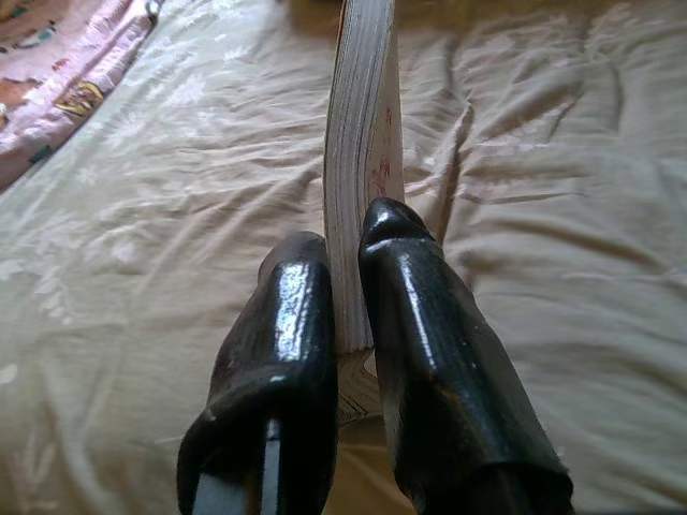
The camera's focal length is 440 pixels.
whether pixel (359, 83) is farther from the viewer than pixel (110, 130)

no

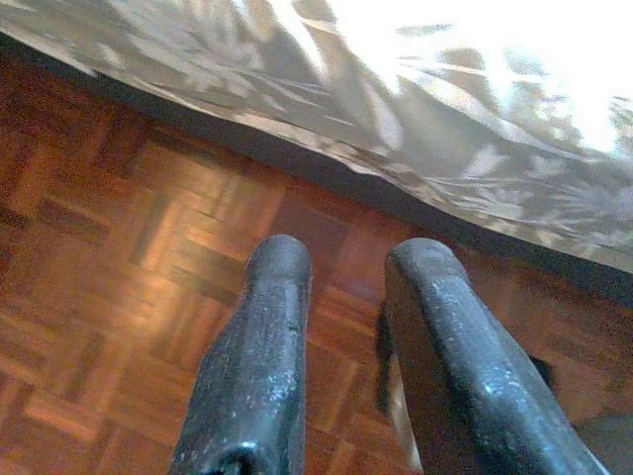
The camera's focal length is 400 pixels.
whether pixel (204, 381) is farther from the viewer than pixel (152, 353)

no

